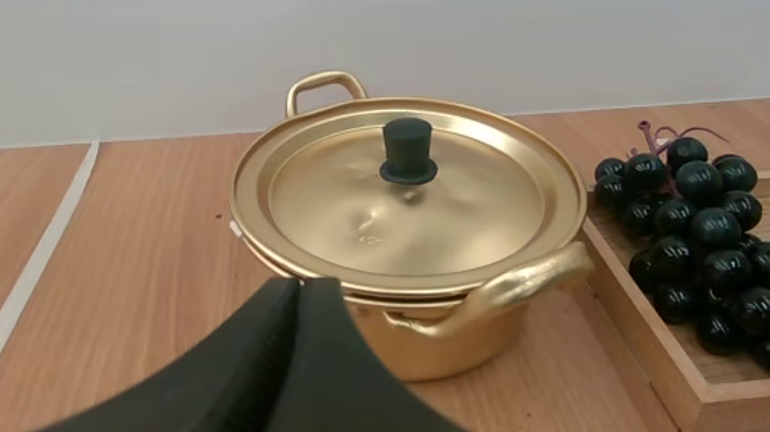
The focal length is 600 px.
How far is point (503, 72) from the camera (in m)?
0.502
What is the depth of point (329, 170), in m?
0.303
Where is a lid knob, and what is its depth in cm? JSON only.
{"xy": [408, 165], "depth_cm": 28.4}
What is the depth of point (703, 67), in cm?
52.1
